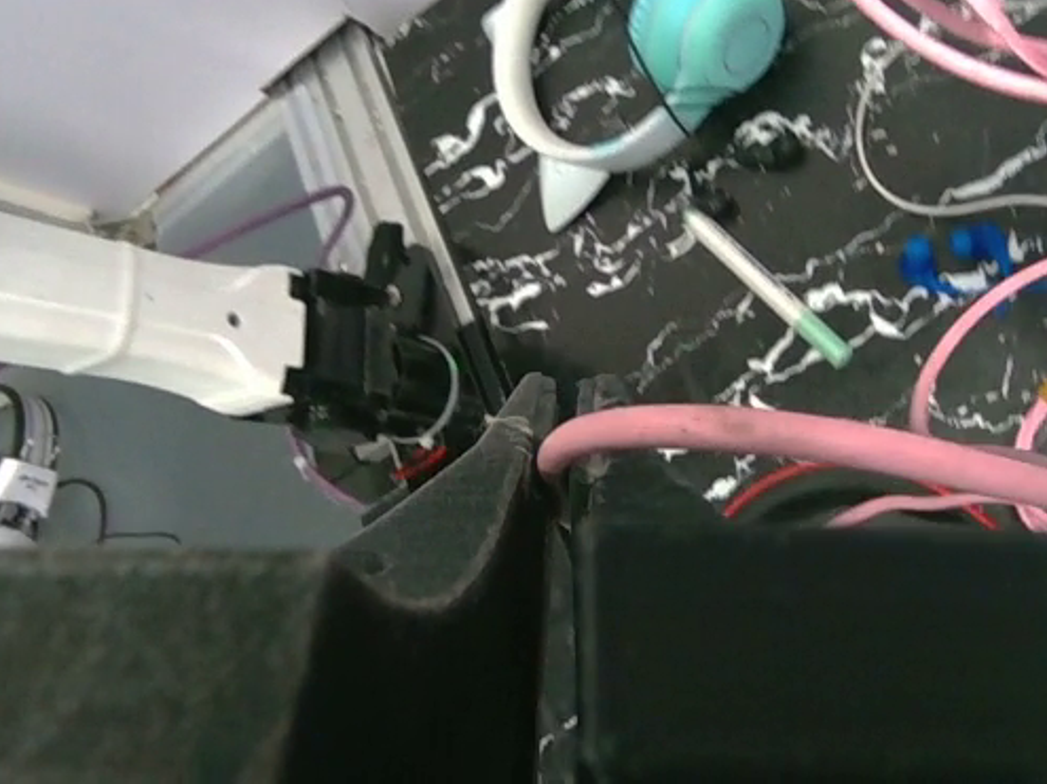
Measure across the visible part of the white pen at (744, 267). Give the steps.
Physical size: about 12.2 cm
Opposite edges: (684, 212), (847, 360)
Size in the image = sqrt((847 - 684)^2 + (360 - 212)^2) = 220 px
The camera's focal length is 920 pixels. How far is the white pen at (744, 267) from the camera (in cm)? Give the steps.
Depth = focal length * physical size / size in the image = 920 * 12.2 / 220 = 51.0 cm
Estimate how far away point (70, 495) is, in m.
0.71
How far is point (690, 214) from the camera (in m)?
0.51
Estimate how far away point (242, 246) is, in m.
0.70
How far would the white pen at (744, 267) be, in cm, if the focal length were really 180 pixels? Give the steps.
Depth = focal length * physical size / size in the image = 180 * 12.2 / 220 = 10.0 cm
